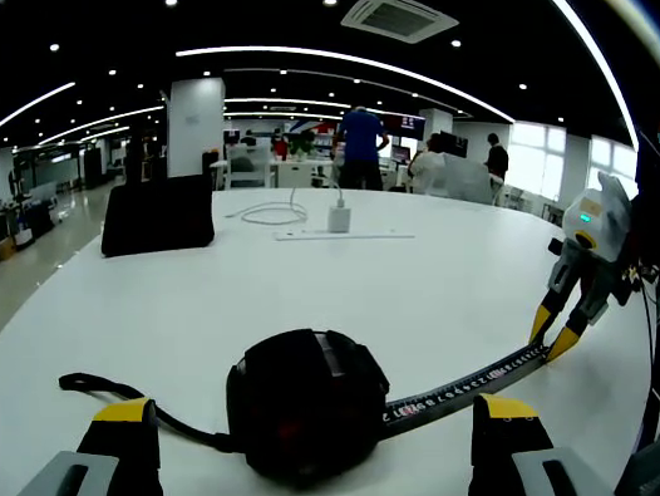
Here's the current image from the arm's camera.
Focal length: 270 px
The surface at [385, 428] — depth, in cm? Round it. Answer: around 14 cm
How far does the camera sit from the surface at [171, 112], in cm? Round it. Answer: around 418 cm
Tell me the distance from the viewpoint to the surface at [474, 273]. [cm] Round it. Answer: around 41 cm
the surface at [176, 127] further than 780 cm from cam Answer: no
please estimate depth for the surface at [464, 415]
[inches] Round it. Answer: around 6 in
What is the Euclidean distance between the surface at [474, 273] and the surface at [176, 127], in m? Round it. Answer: around 5.71 m
